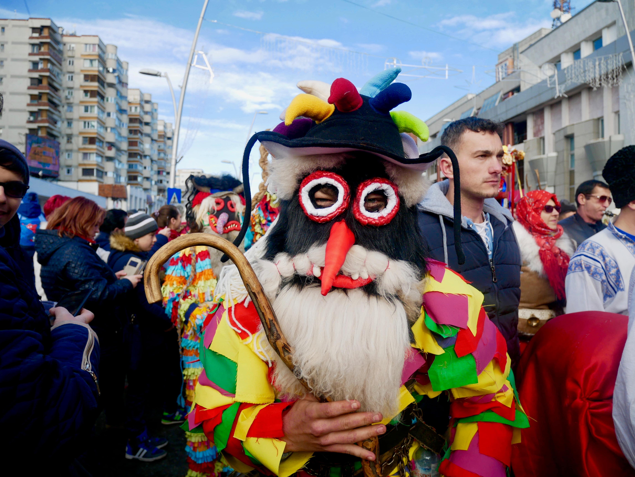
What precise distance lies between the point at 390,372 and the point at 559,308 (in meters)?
2.57

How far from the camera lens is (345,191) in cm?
122

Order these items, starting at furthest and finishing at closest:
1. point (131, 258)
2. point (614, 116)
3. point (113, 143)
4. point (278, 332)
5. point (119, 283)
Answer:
1. point (113, 143)
2. point (614, 116)
3. point (131, 258)
4. point (119, 283)
5. point (278, 332)

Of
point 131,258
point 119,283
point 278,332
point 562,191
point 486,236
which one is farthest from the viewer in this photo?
point 562,191

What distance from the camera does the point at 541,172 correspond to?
19422mm

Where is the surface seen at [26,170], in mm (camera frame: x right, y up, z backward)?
(-909, 213, -1281)

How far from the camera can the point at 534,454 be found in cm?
153

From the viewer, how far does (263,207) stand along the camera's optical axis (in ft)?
12.4

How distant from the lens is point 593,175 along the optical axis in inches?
643

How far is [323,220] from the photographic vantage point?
1222mm

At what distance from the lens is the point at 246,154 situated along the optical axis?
1.27 metres

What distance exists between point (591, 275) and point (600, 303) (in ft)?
0.49

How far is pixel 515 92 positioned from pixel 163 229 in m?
23.8

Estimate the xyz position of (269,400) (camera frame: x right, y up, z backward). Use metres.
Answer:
(-0.14, -0.48, -1.23)

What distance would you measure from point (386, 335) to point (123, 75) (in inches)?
2812

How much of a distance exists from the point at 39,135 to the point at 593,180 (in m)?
48.9

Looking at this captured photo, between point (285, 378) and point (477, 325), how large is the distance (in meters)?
0.65

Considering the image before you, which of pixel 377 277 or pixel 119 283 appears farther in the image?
pixel 119 283

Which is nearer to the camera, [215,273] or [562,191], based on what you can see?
[215,273]

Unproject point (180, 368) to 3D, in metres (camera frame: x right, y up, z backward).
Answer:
(-1.49, -1.41, -4.46)

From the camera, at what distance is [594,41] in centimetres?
1709

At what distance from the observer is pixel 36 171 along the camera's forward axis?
36875 millimetres

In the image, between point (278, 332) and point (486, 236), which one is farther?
point (486, 236)
